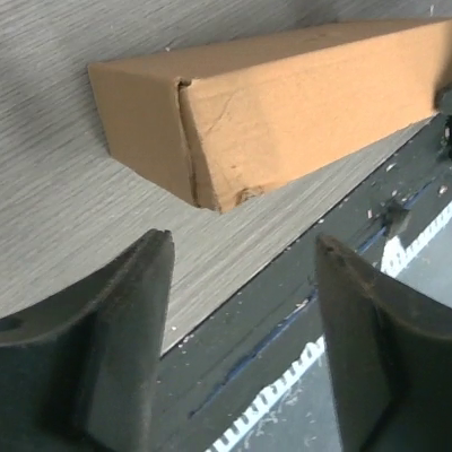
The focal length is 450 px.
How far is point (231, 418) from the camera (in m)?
0.351
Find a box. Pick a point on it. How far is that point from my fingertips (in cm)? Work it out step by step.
Where the fingertips would meet: pixel (241, 237), depth ≈ 14.9 cm
Box: pixel (219, 123), depth ≈ 16.2 cm
Forward = object depth - fingertip depth = 16.2 - 14.9 = 1.3 cm
Right of the fingertips ≈ -0.8 cm
Down from the fingertips ≈ -4.0 cm
Straight-line distance = sqrt(forward^2 + right^2 + down^2) = sqrt(1.3^2 + (-0.8)^2 + (-4.0)^2) = 4.3 cm
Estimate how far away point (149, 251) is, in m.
0.116
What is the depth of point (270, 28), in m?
0.282
